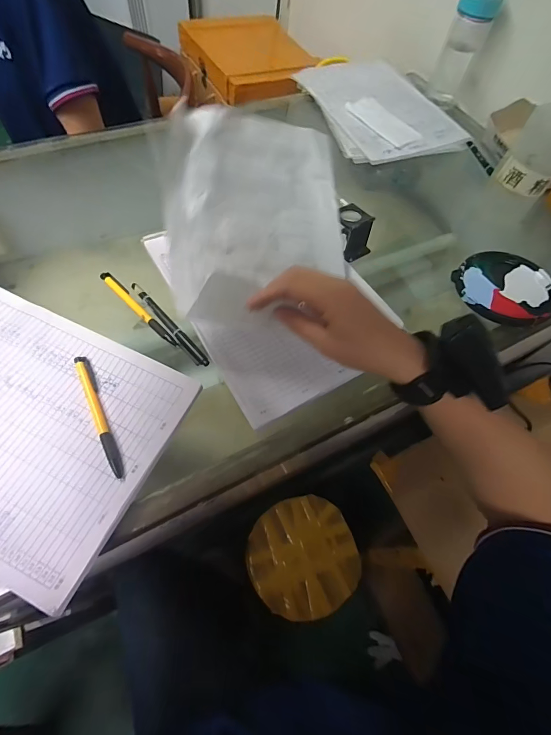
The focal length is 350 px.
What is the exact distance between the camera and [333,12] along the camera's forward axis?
926 millimetres

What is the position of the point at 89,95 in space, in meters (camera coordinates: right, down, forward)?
(-0.342, -0.500, 0.649)

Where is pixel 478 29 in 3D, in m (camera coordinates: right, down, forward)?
(0.336, -0.560, 0.586)

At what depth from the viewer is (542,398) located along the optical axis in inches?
26.80

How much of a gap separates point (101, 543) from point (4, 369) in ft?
0.662

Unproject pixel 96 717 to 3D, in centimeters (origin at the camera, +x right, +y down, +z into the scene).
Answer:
(-41.8, 81.9, 82.7)

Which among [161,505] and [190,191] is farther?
[190,191]

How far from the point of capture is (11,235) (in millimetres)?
609

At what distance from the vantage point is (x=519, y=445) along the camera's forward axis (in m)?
0.295

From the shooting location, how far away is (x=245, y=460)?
13.80 inches

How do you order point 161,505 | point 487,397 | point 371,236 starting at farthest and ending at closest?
1. point 371,236
2. point 161,505
3. point 487,397

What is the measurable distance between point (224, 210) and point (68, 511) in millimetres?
323

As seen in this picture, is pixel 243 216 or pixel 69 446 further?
pixel 243 216

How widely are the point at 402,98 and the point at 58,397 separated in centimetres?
75.4

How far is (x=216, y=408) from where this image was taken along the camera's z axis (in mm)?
536

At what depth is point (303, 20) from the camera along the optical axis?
3.337 ft

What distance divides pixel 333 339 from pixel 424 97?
644 mm

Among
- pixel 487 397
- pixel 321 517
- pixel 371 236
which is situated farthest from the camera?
pixel 371 236

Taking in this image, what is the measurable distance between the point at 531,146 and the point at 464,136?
0.743 ft

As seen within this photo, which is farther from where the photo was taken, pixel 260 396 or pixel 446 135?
pixel 446 135

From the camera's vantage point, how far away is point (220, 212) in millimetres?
375

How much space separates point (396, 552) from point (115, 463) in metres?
0.557

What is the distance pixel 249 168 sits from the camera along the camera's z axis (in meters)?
0.385
